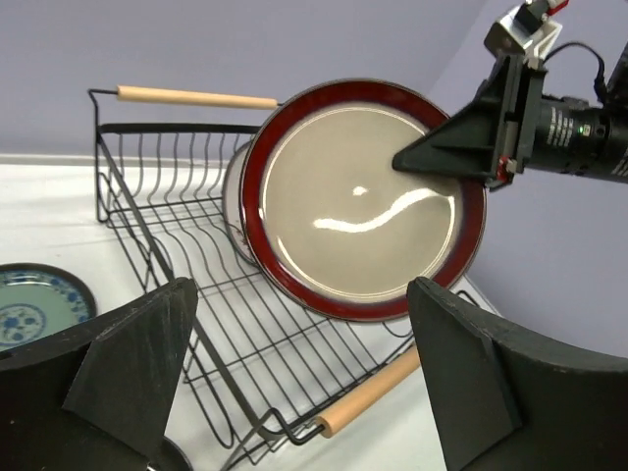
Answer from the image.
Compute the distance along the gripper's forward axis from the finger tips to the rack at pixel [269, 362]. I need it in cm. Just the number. 11.6
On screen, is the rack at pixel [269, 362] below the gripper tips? yes
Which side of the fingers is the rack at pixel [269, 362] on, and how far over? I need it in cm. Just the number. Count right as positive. -5.8
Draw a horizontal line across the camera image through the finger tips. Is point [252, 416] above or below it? below
